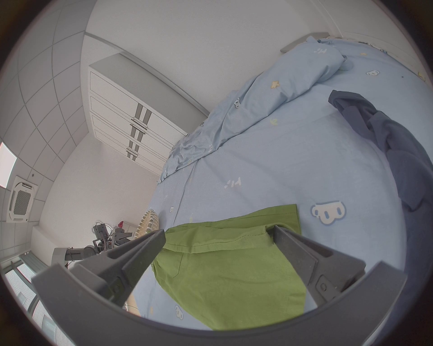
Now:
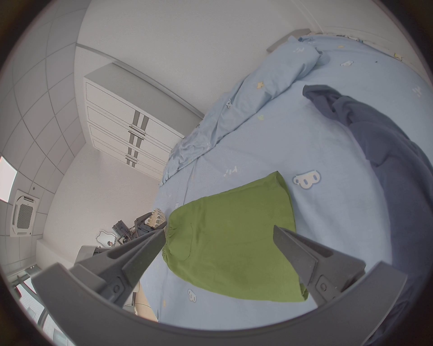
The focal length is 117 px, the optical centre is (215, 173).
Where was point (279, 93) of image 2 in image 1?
[296, 95]
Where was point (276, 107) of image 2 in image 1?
[293, 111]
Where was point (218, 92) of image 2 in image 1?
[226, 90]
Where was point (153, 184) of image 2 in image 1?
[152, 179]
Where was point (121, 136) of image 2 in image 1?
[123, 128]
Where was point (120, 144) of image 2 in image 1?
[121, 136]
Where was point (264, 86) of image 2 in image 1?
[280, 86]
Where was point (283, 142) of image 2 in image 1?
[301, 156]
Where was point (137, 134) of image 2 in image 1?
[139, 128]
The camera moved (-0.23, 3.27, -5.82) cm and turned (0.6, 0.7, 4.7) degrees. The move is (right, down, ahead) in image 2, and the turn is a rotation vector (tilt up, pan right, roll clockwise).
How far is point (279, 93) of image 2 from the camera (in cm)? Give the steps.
Same point in image 1: (296, 95)
Lens distortion: too large to triangulate
Estimated depth ≈ 34.2 cm
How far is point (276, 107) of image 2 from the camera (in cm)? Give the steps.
Same point in image 1: (293, 111)
Lens distortion: too large to triangulate
Estimated depth ≈ 33.4 cm
